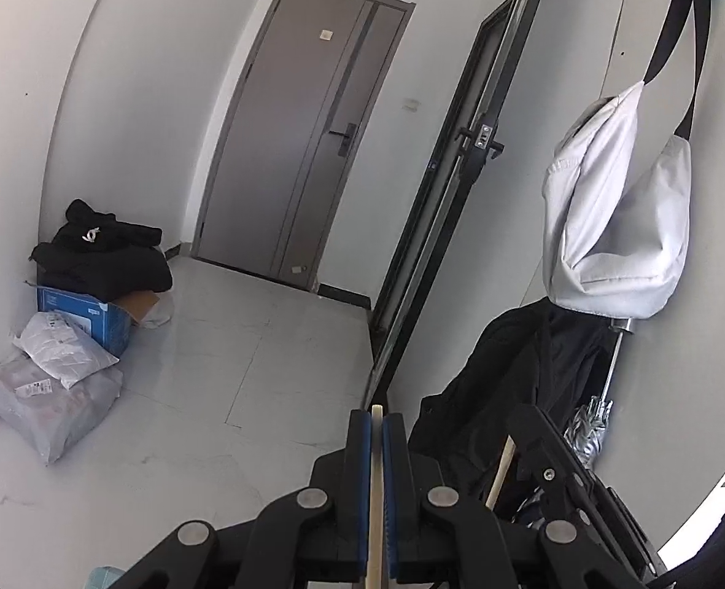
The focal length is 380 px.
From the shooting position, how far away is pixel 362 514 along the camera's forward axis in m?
0.069

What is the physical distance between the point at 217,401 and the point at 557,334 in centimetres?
108.5

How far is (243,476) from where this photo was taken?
35.89 inches

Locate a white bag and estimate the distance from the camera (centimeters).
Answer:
(619,220), 39.1 centimeters

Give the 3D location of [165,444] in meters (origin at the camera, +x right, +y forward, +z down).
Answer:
(-0.558, 0.899, 0.407)

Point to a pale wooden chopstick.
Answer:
(375, 564)

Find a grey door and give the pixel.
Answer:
[306,140]

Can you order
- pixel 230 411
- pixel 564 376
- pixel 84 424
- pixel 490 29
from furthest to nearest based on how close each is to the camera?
pixel 490 29
pixel 230 411
pixel 84 424
pixel 564 376

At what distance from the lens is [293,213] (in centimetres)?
234.7

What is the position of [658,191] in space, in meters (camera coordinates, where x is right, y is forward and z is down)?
(0.349, 0.339, -0.133)

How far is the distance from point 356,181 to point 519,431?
7.422 ft

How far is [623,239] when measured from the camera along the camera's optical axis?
37.0cm

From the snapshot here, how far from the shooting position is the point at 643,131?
0.414 meters

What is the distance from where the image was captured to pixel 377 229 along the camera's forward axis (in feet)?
7.820

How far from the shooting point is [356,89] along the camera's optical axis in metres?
2.104

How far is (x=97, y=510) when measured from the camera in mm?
610

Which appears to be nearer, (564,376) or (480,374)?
(564,376)

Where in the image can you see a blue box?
(113, 326)

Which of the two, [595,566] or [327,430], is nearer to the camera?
[595,566]

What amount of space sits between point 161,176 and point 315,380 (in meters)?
1.306

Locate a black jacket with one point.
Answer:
(503, 379)

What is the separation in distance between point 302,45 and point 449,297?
1.930m
